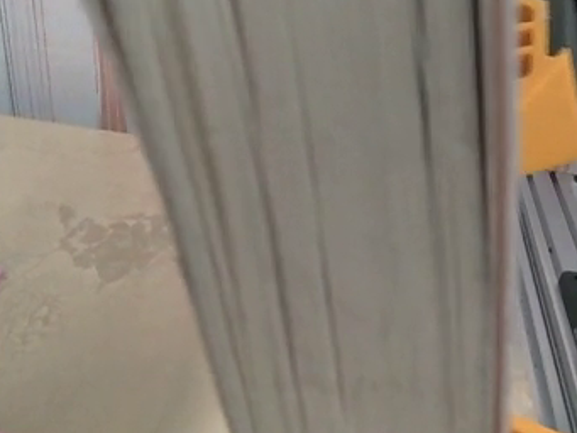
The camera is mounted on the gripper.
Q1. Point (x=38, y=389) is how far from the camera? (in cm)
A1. approx. 43.3cm

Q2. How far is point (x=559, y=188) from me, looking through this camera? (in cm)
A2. approx. 71.1cm

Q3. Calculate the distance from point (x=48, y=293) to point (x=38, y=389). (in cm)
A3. approx. 9.3cm

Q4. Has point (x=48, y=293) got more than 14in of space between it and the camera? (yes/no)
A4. yes

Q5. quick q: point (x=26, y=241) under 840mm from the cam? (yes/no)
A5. yes

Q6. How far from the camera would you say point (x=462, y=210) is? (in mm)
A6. approx. 46mm

